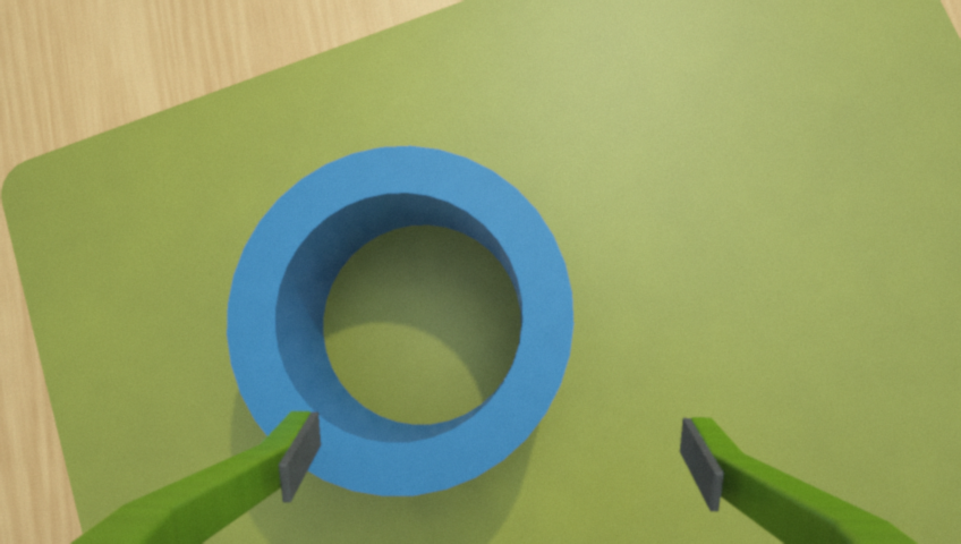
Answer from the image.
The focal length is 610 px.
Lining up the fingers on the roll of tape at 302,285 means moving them 6.7 centimetres to the left and 2.0 centimetres up.
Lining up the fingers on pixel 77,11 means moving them 18.1 centimetres to the left and 11.7 centimetres up.
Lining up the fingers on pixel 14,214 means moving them 19.7 centimetres to the left and 3.6 centimetres up.
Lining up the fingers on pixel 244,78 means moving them 10.6 centimetres to the left and 8.9 centimetres up.
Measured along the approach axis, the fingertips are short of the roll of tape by 5.9 centimetres.
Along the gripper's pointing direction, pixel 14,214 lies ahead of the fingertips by 10.2 centimetres.
